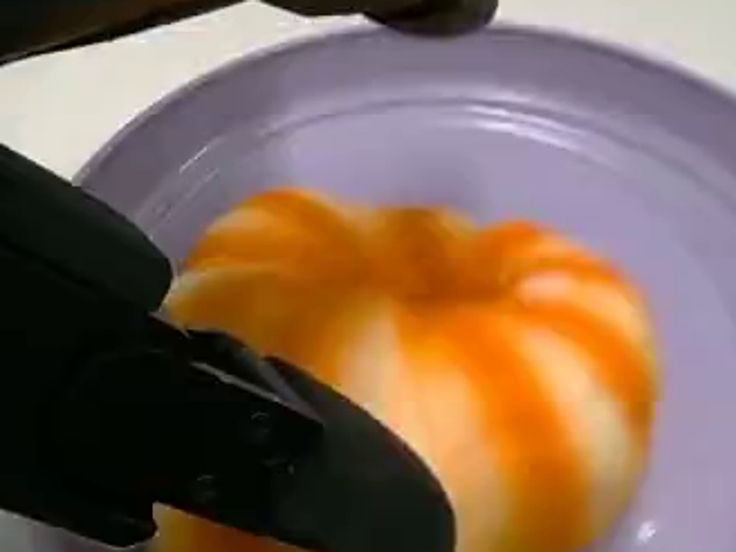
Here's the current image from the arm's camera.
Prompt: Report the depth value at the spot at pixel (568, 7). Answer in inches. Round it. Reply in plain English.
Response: It's 11 in away.

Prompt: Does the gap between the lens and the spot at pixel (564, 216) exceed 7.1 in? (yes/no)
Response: Yes

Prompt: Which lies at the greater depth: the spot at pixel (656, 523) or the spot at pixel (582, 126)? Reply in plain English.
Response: Probably the spot at pixel (582, 126).

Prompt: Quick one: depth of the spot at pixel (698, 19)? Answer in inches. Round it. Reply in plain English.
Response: 11 in from the camera.

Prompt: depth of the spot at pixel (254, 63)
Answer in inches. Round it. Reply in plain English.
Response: Close to 10 in.

